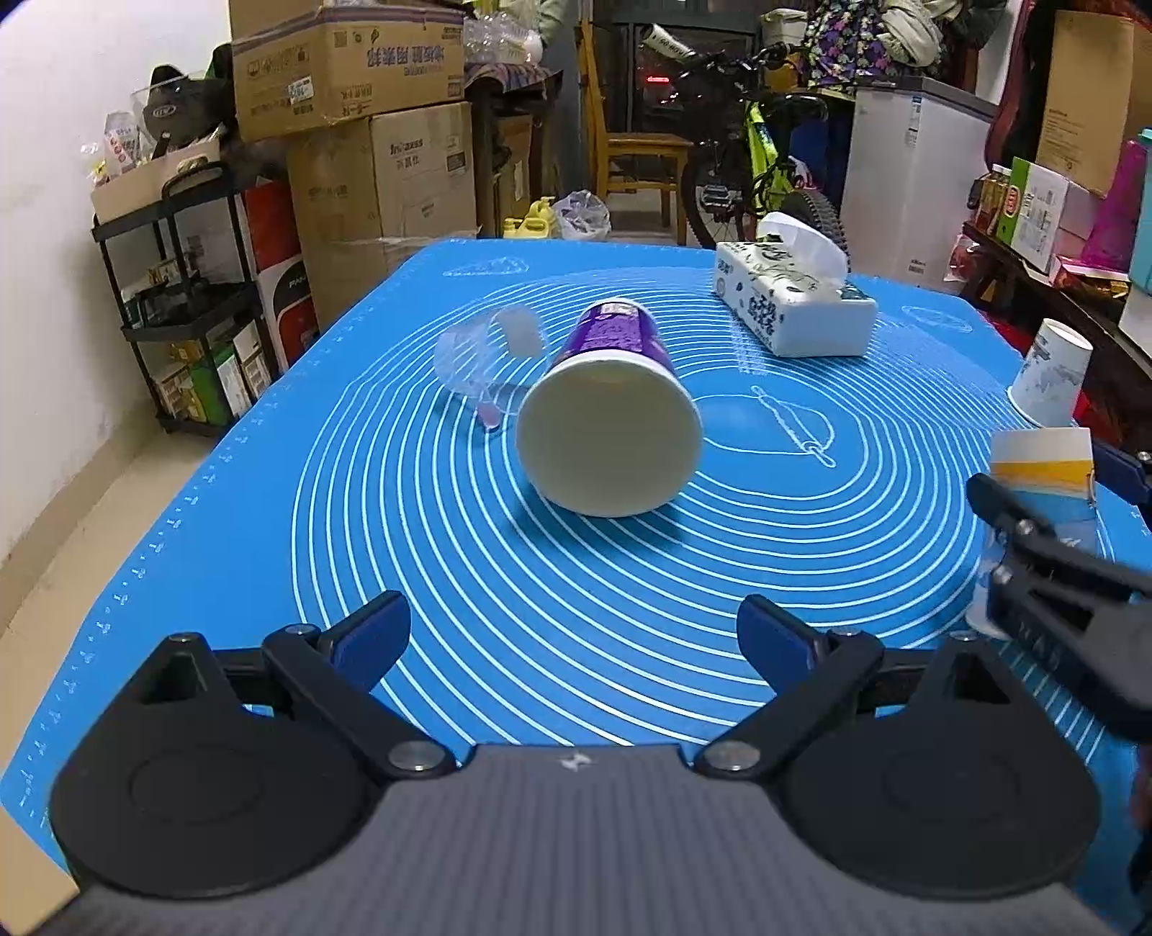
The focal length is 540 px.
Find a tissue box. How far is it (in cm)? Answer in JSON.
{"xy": [801, 317], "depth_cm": 35.0}
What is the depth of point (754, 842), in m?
0.044
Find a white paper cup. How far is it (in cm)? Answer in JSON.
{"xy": [610, 433], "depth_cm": 22.5}
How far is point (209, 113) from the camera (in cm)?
68.8
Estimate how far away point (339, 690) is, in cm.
7.4
